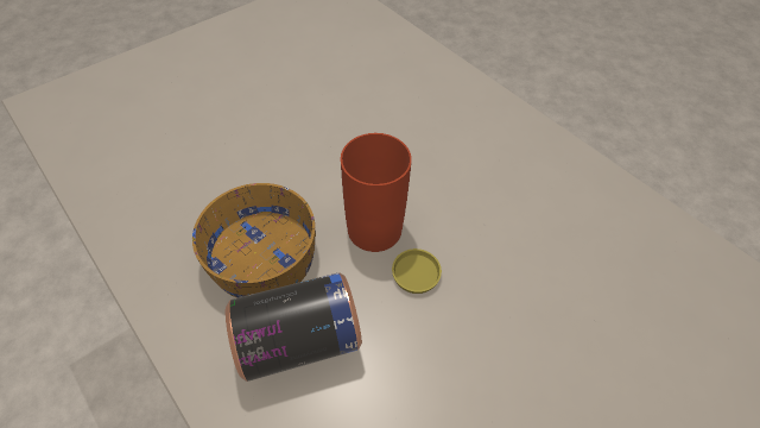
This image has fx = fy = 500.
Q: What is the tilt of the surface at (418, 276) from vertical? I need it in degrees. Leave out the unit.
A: 90
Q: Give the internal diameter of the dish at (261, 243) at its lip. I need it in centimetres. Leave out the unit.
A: 11.7
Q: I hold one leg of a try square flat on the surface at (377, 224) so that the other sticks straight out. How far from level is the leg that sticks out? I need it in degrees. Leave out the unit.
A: 2
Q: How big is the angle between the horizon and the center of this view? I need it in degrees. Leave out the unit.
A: 54
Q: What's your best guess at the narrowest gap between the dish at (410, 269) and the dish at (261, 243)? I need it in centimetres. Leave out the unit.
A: 8.4
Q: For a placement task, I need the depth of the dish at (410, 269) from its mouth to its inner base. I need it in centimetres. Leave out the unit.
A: 0.7
